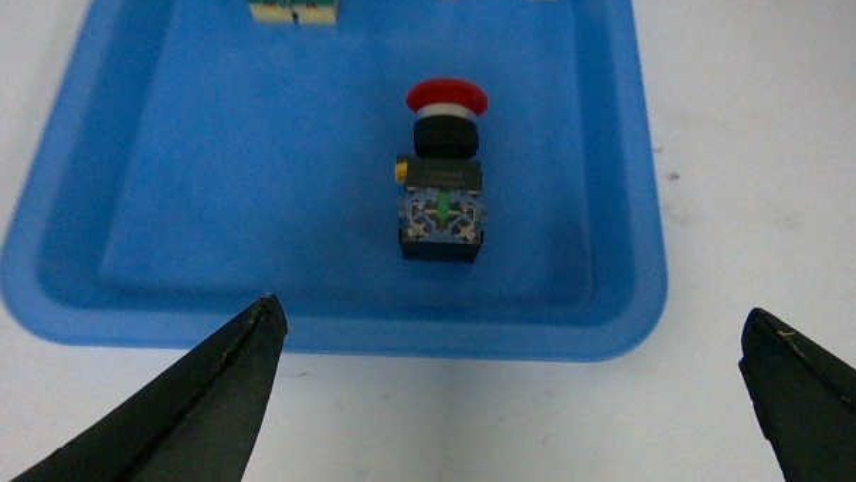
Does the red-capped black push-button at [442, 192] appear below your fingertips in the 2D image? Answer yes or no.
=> no
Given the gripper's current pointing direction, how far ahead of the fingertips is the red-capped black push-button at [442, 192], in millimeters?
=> 124 mm
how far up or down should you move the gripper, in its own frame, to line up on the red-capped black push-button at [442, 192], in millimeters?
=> down: 51 mm
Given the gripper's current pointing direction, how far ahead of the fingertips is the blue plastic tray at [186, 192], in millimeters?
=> 149 mm
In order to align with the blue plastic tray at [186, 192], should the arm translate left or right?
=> left
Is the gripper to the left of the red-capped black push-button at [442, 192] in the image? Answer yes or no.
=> no
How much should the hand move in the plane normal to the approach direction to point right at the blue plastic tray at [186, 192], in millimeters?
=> left: 133 mm / down: 65 mm
